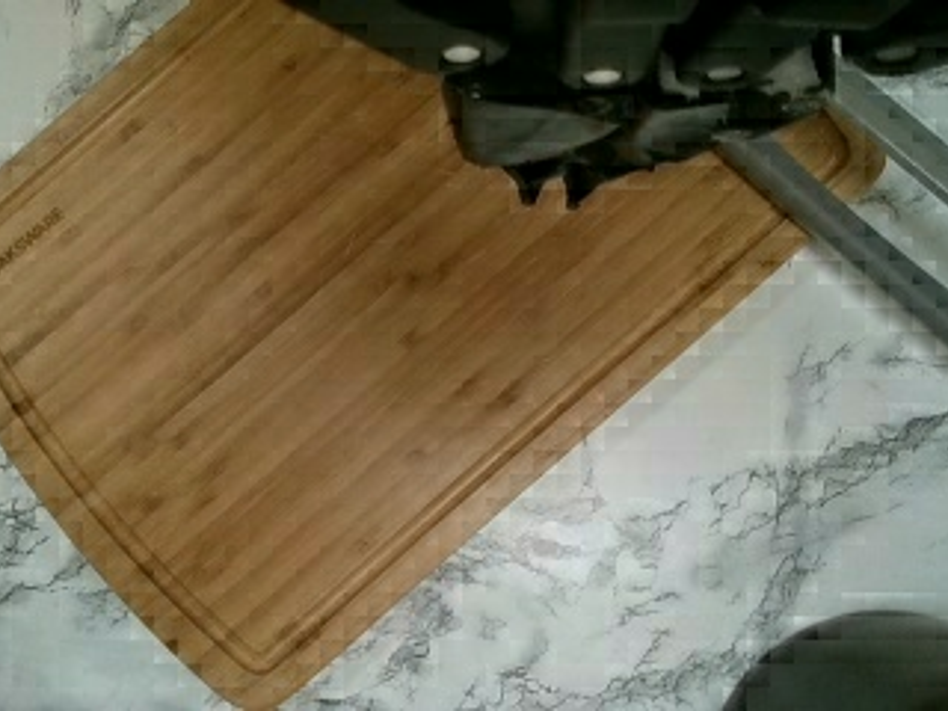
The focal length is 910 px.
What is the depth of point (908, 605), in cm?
41.0
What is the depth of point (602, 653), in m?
0.42
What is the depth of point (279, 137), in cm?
46.2
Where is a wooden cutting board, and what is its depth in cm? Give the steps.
Location: (345, 342)
Edge pixels: (140, 50), (523, 486)
Size in the image = √((523 - 140)² + (486 - 50)²) = 580 px
True size ≈ 30.1 cm
Depth = focal length × true size / size in the image = 910 × 30.1 / 580 = 47.2 cm
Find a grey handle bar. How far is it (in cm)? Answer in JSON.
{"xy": [857, 247], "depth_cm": 40.5}
